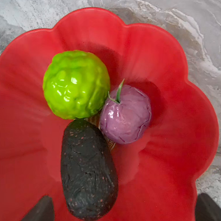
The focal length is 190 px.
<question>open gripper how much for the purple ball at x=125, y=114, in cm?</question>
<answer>4.8 cm</answer>
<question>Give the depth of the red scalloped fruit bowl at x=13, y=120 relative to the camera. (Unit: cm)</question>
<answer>23.4 cm</answer>
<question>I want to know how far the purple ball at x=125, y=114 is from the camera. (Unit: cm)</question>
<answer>18.6 cm</answer>
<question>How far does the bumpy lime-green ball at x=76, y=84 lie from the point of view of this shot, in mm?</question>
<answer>184 mm</answer>
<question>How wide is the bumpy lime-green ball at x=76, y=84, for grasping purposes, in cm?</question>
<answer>6.6 cm</answer>
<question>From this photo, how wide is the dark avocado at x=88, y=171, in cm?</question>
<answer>5.1 cm</answer>
